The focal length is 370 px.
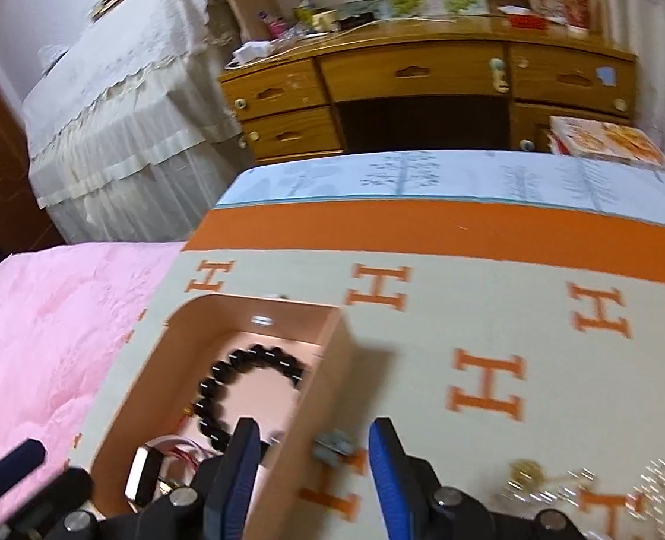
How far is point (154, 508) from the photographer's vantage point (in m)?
0.061

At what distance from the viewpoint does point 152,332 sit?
32.0 centimetres

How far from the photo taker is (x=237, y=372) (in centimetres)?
25.5

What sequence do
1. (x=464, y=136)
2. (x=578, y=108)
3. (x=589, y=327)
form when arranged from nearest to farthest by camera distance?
(x=589, y=327) → (x=578, y=108) → (x=464, y=136)

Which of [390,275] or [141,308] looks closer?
[390,275]

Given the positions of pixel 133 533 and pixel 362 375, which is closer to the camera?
pixel 133 533

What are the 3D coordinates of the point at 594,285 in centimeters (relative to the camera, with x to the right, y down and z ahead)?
(20.0, 0.2, 22.6)

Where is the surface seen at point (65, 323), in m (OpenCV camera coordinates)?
(-0.585, 0.091, 0.636)

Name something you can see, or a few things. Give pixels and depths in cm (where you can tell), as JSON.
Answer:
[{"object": "gold brooch", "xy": [525, 473], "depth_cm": 15.2}, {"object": "black bead bracelet", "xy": [241, 375]}, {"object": "peach jewelry box", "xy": [307, 393], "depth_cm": 18.4}]

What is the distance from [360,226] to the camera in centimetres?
34.3

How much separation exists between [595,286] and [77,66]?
6.260ft

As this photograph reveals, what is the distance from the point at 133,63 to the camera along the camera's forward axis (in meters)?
1.036

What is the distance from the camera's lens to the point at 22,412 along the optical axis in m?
0.493

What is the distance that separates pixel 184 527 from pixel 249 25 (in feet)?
4.664

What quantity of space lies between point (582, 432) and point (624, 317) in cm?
10.0

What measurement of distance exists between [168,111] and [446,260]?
1.111m

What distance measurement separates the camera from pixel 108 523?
0.193ft

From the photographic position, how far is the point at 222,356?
27.0 centimetres
